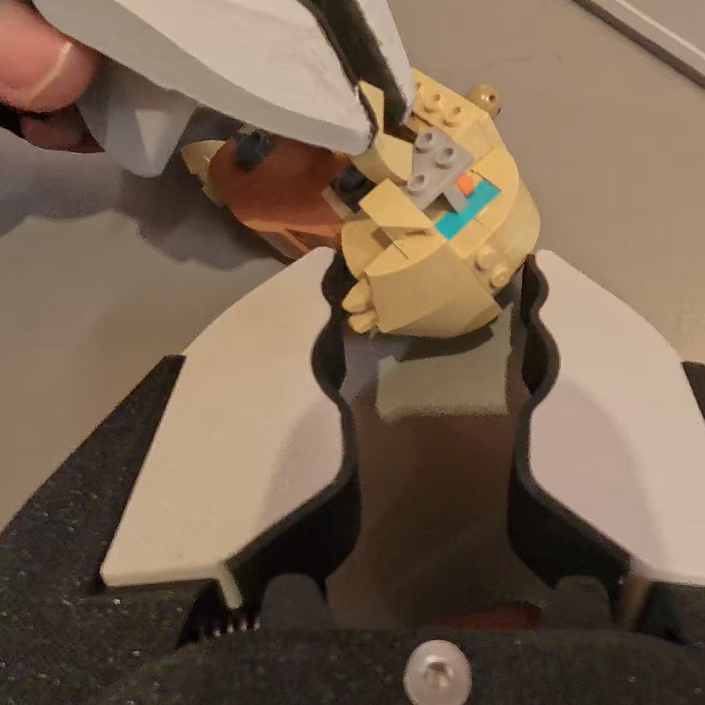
Question: how about the surface at 668,286, is it farther than 6 cm from the camera
Answer: Yes.

Question: What is the depth separation between the surface at 331,107 and the surface at 622,155, the farther of the two? A rough figure will do.
Answer: 5 cm.

Question: From the camera's point of view, which is nearer: the surface at 204,303 or the surface at 499,87?
Answer: The surface at 499,87.

Question: Work out how far the surface at 34,36 is from the camera's viewpoint. A rough figure will do.
Answer: 10 cm.

Question: At what distance from the camera does the surface at 448,267 appear? A rough figure will do.
Answer: 11 cm.

